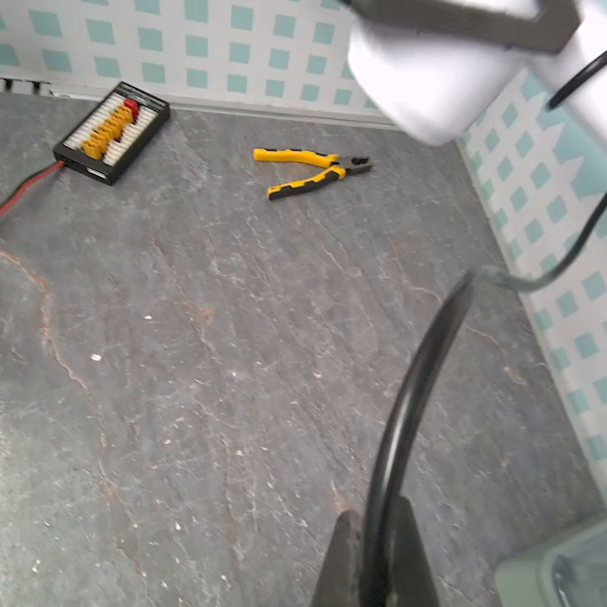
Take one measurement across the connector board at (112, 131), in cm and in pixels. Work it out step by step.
Real size ≈ 7.4 cm
Edge pixels: (89, 112), (138, 153)
Apparent size = √((138 - 89)² + (153 - 112)²) = 64 px
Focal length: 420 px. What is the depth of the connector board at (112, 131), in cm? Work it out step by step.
Distance from the camera = focal length × real size / apparent size = 420 × 7.4 / 64 = 48.6 cm
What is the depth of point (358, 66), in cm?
18.6
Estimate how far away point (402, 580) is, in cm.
7.4
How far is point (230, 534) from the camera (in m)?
0.384
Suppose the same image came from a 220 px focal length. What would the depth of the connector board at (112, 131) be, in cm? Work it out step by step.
Distance from the camera = focal length × real size / apparent size = 220 × 7.4 / 64 = 25.4 cm
